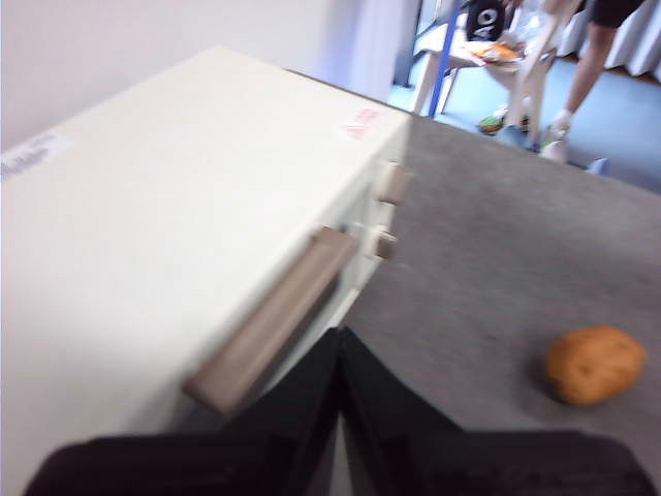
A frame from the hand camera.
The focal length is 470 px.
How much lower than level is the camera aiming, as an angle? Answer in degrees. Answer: 46
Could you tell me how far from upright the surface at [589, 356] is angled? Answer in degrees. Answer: 73
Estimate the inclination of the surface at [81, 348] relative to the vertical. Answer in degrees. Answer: 89
